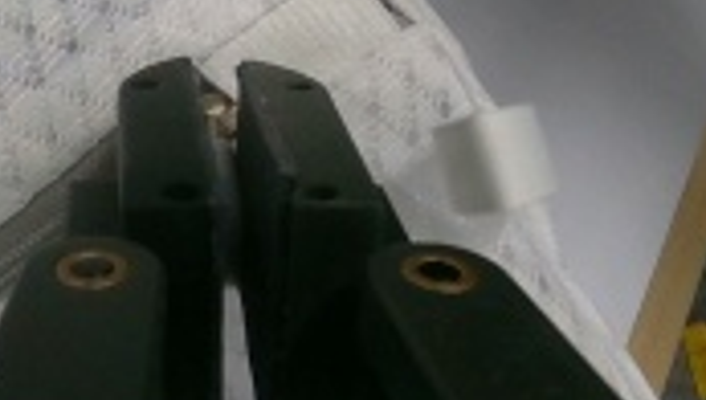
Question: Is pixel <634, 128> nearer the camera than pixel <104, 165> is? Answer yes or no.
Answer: no

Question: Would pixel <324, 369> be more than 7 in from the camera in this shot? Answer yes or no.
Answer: no

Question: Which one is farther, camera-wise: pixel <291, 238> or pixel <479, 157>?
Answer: Pixel <479, 157> is further away.

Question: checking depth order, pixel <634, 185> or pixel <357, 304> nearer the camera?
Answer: Pixel <357, 304>, by the look of it.

